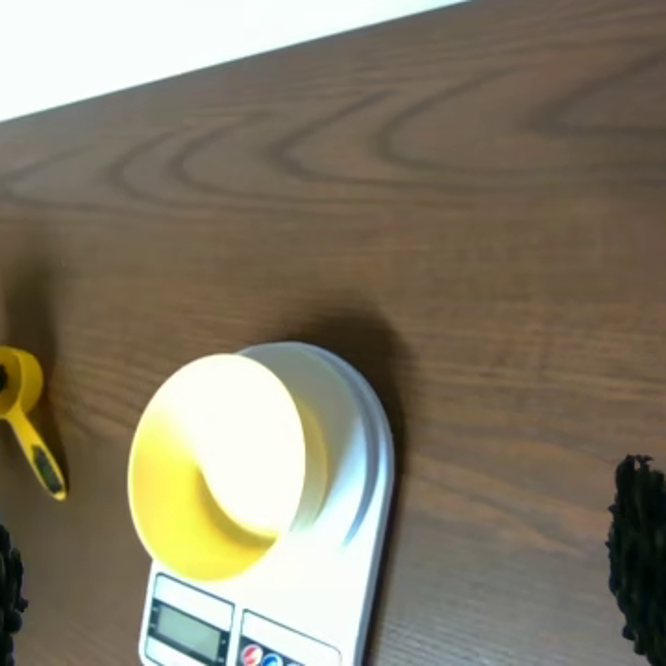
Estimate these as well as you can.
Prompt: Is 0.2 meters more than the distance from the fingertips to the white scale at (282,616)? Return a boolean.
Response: False

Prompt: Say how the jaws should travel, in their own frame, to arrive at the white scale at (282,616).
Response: Left: 0.008 meters; down: 0.217 meters; forward: 0.168 meters

